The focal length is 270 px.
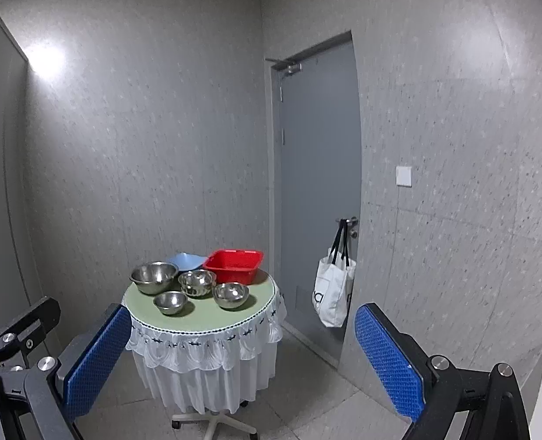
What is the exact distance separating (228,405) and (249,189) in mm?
1575

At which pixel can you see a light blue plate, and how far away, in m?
[185,261], 1.182 m

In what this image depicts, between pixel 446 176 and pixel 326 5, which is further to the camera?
pixel 326 5

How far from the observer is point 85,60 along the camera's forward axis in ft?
4.106

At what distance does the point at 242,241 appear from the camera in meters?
2.140

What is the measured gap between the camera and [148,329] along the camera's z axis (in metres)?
0.719

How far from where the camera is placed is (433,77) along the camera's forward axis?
0.892 meters

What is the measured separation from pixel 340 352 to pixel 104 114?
227.8 cm

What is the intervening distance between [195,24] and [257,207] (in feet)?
5.078

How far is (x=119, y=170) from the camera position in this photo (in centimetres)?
154.5

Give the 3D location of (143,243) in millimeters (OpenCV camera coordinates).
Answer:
(-871, 161, 1716)

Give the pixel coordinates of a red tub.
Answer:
(233, 265)

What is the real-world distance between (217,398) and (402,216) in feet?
3.621

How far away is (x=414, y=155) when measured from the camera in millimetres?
1075

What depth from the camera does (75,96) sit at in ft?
4.198

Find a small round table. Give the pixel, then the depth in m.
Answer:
(203, 316), 0.789 m

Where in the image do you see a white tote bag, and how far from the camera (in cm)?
[332,291], 151.7 cm

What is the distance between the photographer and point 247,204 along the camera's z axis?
2103mm

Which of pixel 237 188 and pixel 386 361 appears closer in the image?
pixel 386 361

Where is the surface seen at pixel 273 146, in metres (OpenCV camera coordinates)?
(0.027, -0.578, 2.095)

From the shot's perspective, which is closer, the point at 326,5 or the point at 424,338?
the point at 424,338
